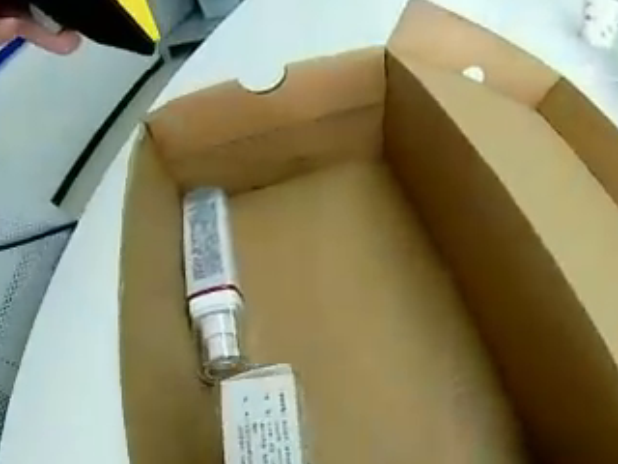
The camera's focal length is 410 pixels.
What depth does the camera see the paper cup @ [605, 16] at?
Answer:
Roughly 389mm from the viewpoint.
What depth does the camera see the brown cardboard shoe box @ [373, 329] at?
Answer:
Roughly 208mm from the viewpoint.
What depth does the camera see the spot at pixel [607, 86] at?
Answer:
Roughly 354mm from the viewpoint.
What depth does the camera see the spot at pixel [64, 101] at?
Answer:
Roughly 1544mm from the viewpoint.
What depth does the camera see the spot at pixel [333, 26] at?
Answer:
Roughly 472mm from the viewpoint.
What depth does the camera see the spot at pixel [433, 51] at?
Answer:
Roughly 240mm from the viewpoint.
